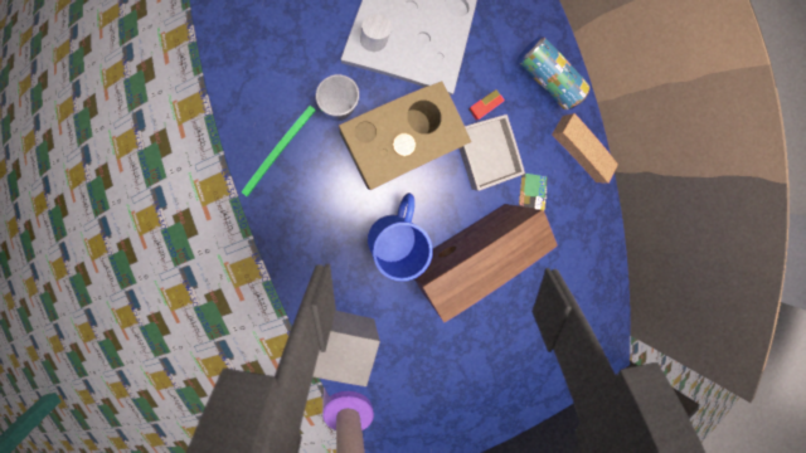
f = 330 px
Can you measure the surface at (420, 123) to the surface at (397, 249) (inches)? 7.6 in
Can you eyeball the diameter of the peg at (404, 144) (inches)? 1.1 in
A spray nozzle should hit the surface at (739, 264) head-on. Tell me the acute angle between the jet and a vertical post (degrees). 90°
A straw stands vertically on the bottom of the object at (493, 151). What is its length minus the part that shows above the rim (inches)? 0.9 in
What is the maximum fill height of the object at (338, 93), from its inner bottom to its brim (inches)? 3.2 in
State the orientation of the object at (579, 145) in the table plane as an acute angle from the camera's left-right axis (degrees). 36°
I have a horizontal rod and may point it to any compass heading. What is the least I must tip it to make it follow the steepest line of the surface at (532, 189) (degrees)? 0°
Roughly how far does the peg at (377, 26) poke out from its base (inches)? 1.9 in
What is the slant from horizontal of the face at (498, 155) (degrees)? 0°
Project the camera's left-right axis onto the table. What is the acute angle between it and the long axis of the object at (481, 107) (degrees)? 37°
